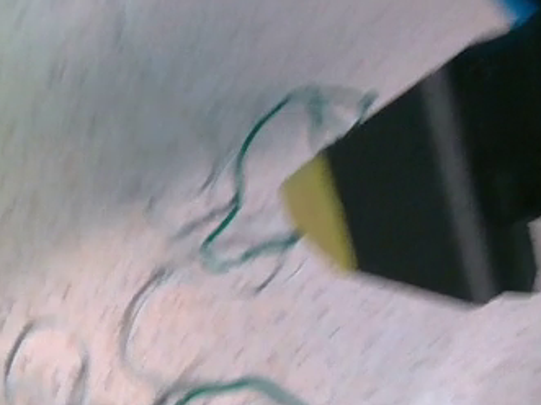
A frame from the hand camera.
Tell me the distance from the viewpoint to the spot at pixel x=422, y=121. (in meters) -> 0.152 meters
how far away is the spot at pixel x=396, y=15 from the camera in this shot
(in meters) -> 0.478 meters
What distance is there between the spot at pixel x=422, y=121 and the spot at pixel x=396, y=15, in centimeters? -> 35.0 centimeters
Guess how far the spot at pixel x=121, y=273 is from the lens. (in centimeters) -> 28.7 centimeters
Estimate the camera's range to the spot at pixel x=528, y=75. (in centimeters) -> 14.6 centimeters
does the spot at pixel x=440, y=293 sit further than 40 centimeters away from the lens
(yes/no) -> no
